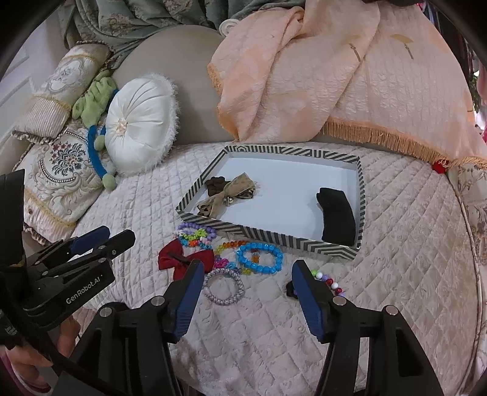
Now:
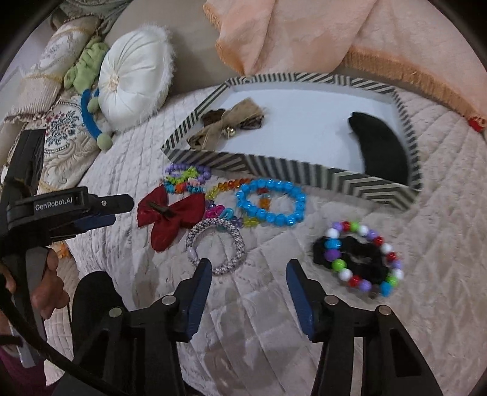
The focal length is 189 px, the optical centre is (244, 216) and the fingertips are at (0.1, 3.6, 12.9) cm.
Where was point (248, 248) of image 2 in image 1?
[246, 287]
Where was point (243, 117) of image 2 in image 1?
[240, 190]
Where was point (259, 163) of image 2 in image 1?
[252, 232]
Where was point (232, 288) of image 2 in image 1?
[236, 312]
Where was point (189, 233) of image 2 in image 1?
[205, 277]
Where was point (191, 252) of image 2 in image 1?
[207, 290]
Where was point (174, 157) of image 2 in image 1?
[186, 217]
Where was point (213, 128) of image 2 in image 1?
[218, 198]
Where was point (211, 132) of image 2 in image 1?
[216, 202]
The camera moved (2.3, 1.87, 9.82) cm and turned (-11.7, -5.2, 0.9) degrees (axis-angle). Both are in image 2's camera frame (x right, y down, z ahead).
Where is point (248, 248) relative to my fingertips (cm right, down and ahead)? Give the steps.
Same point in image 1: (246, 287)
Lens distortion: small
Without the rotation = (246, 287) rotated by (11.7, 5.2, -0.9) degrees = (263, 246)
Disparity in x = 263 - 248 = 15 px
Pixels from centre = 263 - 244 = 19 px
Depth = (focal length * move right - pixels from centre * move ahead) / disparity = (189 * 2.3 - 19 * 9.82) / 15 = (434.7 - 186.58) / 15 = 248.12 / 15 = 16.5 cm
Right of the camera = (x - centre x) * depth / focal length = (248 - 244) * 16.5 / 189 = 0.3 cm
Down from the camera = (y - centre y) * depth / focal length = (248 - 216) * 16.5 / 189 = 2.8 cm
Offset = (right, down, depth) - fingertips = (0.3, 2.8, 16.5) - (0.1, 3.6, 12.9) = (0.2, -0.8, 3.6) cm
If I closed now, would that point be between the fingertips? no
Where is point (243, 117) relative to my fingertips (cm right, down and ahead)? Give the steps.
Same point in image 1: (240, 190)
Lens distortion: too large to triangulate
Estimated depth: about 24.1 cm
Right of the camera: about -0.1 cm
Down from the camera: about -14.0 cm
Offset = (right, down, depth) - fingertips = (-0.1, -14.0, 24.1) - (0.1, 3.6, 12.9) = (-0.2, -17.6, 11.2) cm
If I closed now, would that point be between the fingertips? no
